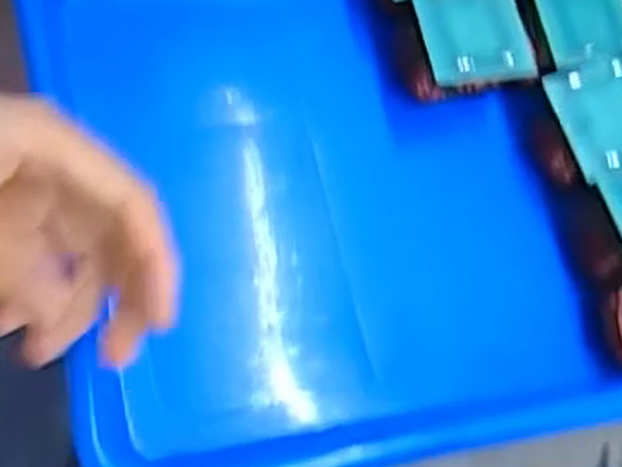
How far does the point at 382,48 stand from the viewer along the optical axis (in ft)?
1.45

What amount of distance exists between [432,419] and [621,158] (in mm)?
132

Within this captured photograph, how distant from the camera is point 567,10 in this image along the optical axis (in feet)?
1.34

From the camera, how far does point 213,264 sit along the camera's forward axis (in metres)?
0.38

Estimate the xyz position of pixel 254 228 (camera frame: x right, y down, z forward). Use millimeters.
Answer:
(-26, -2, 383)

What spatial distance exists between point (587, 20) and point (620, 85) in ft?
0.11

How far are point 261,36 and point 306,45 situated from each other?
23 millimetres

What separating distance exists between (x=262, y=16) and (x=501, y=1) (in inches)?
4.44

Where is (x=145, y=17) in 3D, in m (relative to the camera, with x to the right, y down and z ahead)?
(-0.081, -0.106, 0.420)

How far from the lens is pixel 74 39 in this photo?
411 mm

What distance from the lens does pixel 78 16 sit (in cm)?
40.6

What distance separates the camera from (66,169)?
0.851 feet

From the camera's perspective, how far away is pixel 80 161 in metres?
0.26

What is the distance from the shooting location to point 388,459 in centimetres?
34.3

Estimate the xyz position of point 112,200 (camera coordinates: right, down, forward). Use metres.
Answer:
(-0.061, -0.010, 0.263)

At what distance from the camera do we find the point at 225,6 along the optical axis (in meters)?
0.43
